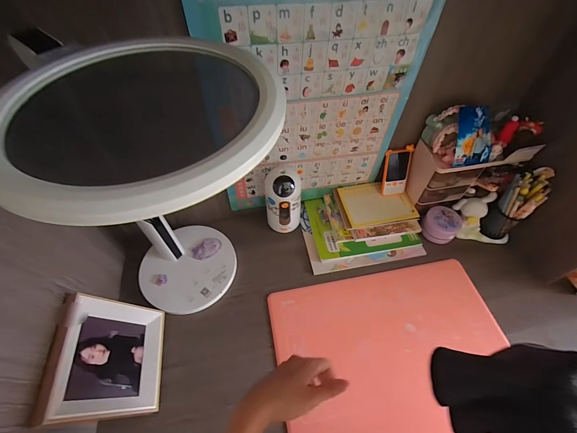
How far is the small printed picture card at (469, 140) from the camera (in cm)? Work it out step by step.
Endpoints: (478, 105), (470, 165)
Actual size: about 12.5 cm
Size in pixels = sqrt((478 - 470)^2 + (165 - 105)^2) = 61 px
Focal length: about 270 px
Depth = focal length * actual size / size in pixels = 270 * 12.5 / 61 = 55.3 cm
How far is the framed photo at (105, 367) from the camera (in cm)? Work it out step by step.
Endpoints: (45, 361), (161, 360)
Actual size: about 19.7 cm
Size in pixels = sqrt((161 - 45)^2 + (361 - 360)^2) = 116 px
Depth = focal length * actual size / size in pixels = 270 * 19.7 / 116 = 45.9 cm
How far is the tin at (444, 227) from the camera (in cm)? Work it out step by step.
Endpoints: (421, 224), (462, 224)
Actual size: about 10.4 cm
Size in pixels = 462 - 421 = 41 px
Depth = focal length * actual size / size in pixels = 270 * 10.4 / 41 = 68.5 cm
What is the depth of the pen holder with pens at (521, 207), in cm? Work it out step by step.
Endpoints: (481, 233), (552, 168)
Actual size: about 21.9 cm
Size in pixels = sqrt((552 - 481)^2 + (233 - 168)^2) = 96 px
Depth = focal length * actual size / size in pixels = 270 * 21.9 / 96 = 61.6 cm
